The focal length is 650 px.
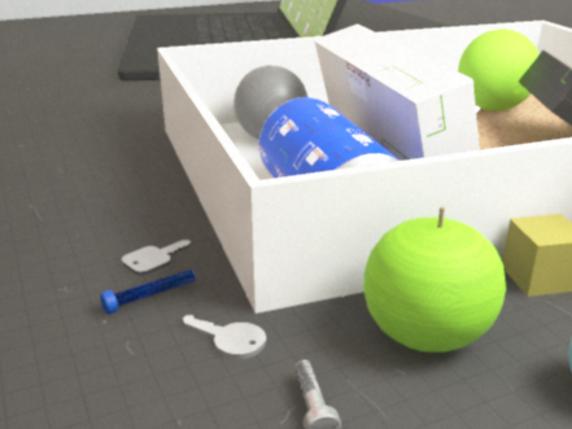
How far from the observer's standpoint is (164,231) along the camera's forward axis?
434 millimetres

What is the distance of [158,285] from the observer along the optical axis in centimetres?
36.1

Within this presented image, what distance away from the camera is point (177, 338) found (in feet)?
1.092

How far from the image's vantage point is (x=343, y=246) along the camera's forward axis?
13.82 inches

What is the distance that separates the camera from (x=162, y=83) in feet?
1.883

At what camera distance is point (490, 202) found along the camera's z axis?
14.60 inches

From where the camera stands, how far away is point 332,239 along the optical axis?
0.347 meters

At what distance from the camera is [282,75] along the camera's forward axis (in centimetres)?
53.8

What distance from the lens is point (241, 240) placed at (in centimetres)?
35.8
